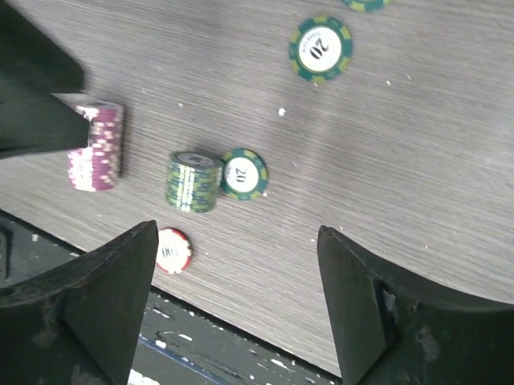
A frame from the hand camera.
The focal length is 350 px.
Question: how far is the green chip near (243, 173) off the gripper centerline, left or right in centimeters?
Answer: 0.4 to the right

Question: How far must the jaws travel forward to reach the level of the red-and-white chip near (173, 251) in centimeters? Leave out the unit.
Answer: 7.5

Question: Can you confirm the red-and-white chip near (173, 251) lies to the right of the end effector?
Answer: No

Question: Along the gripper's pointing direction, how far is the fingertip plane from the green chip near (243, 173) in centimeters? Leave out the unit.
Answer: 9.7

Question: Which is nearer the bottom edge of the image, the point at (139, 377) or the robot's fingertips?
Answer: The point at (139, 377)

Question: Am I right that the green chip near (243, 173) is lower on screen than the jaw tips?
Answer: No

